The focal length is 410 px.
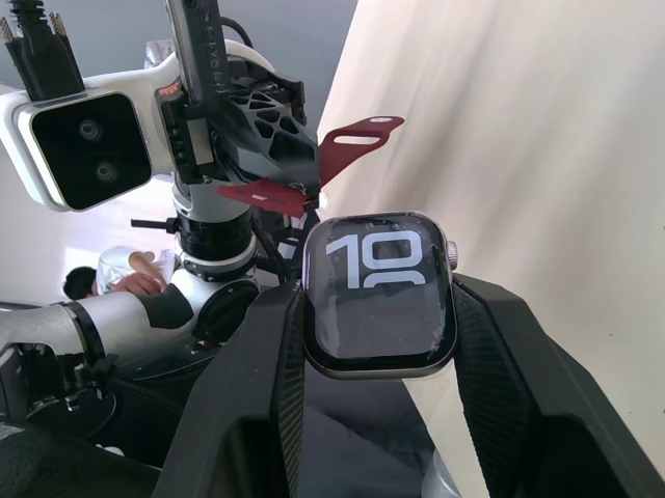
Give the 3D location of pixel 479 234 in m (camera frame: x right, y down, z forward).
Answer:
(0.076, -0.007, 0.216)

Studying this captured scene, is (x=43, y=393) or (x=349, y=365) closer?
(x=349, y=365)

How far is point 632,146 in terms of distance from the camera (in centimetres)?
14.7

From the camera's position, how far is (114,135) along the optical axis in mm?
157

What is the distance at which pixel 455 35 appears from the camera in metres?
0.294

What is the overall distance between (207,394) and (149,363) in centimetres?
28.2

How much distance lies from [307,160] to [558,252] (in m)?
0.110

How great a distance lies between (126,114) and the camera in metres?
0.159

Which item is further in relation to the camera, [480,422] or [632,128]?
[632,128]

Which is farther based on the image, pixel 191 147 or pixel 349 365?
pixel 191 147

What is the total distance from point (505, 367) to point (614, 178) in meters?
0.123

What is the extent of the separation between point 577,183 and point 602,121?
0.082 ft

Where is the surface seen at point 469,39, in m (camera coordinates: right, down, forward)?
(0.090, -0.140, 0.273)

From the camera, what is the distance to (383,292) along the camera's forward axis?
0.091m

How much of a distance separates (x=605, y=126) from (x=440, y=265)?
117 mm

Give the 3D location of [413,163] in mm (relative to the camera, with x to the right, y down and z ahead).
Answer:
(59, -65, 310)

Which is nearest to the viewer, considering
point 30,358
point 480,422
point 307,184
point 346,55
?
point 480,422

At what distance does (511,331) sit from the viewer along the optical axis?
0.230 ft

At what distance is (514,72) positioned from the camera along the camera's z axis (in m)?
0.219

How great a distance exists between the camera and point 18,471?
0.673 ft

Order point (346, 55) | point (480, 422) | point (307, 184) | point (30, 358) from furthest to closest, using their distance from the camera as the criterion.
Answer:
point (346, 55), point (30, 358), point (307, 184), point (480, 422)

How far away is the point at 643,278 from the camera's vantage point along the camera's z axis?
0.435ft

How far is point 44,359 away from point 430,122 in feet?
1.001
